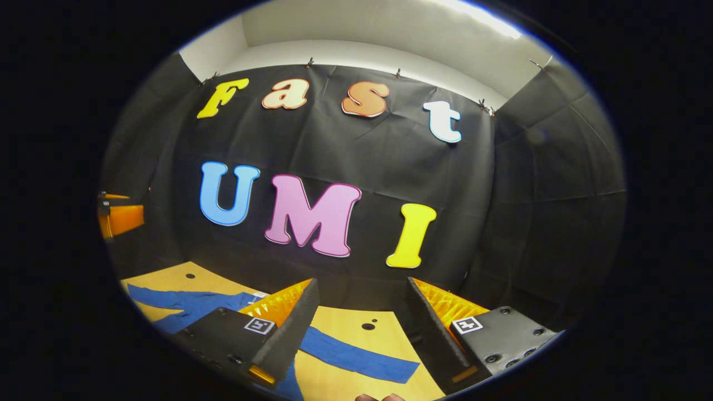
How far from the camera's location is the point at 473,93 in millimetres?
840

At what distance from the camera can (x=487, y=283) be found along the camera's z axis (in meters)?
0.568

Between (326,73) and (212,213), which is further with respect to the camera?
(326,73)

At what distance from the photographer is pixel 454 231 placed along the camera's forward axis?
0.735 metres

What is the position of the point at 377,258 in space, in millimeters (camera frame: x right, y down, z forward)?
(82, 252, 708)

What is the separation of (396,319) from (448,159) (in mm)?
881

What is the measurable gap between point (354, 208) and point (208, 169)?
756 mm

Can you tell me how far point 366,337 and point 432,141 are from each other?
3.206ft

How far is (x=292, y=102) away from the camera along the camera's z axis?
2.307ft

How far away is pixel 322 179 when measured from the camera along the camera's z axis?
0.691 metres

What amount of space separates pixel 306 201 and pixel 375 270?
430mm

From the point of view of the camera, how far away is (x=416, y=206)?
2.372 feet

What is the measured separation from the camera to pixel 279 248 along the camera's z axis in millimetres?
678

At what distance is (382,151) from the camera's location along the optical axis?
716 millimetres

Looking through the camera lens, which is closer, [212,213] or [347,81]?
[212,213]

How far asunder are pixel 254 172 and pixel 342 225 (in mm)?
461

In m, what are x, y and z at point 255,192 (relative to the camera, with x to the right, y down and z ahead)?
(-0.435, -0.061, 0.672)

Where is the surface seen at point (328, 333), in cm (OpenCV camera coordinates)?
(-10.9, 53.3, 48.8)

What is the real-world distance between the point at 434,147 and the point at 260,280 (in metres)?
1.071

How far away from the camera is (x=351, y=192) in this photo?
0.696 m
